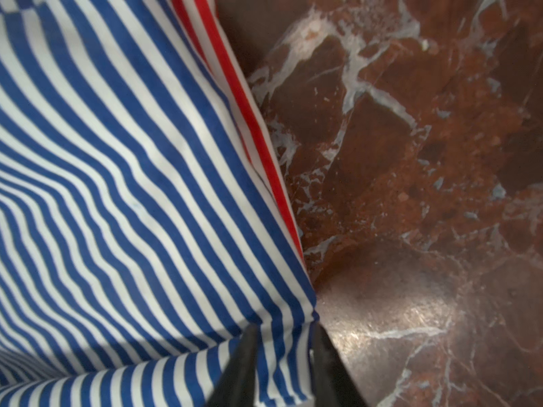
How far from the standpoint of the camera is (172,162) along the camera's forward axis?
87 millimetres

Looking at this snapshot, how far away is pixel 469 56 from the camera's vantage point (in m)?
0.098

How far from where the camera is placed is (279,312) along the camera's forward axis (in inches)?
3.95

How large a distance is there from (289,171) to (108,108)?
8.1cm

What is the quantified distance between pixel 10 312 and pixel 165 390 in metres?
0.104

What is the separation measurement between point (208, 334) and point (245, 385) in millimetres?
44

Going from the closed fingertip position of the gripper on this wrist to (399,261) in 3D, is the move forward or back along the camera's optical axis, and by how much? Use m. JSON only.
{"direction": "forward", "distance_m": 0.018}

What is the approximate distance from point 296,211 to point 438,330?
0.090 meters

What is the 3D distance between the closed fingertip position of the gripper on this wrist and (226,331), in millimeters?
27

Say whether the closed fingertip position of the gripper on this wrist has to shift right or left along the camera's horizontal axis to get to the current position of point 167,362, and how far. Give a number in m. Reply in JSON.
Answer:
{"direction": "left", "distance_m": 0.050}

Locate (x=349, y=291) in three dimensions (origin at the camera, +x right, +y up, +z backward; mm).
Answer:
(42, -44, -121)

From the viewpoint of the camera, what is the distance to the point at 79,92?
81 millimetres

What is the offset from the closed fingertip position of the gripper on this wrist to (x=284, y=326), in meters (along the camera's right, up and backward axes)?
(0.001, 0.001, -0.005)

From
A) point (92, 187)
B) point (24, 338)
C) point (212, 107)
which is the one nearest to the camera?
point (212, 107)

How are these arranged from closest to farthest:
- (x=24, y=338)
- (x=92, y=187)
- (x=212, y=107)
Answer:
(x=212, y=107)
(x=92, y=187)
(x=24, y=338)

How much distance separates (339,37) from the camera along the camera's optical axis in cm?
11.3

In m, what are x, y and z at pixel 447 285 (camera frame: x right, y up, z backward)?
(0.086, -0.037, -0.107)

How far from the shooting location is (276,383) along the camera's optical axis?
93 millimetres

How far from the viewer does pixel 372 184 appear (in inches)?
4.48

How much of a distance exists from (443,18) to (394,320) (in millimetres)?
135

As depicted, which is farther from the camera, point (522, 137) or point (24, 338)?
point (24, 338)

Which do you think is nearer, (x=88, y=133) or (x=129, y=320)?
(x=88, y=133)

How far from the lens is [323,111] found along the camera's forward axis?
11.8cm

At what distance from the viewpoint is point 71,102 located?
0.270 ft

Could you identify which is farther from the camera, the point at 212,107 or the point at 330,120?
the point at 330,120

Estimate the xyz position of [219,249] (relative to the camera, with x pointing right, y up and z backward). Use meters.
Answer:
(-0.022, -0.018, -0.096)

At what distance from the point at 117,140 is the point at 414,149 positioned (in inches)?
5.00
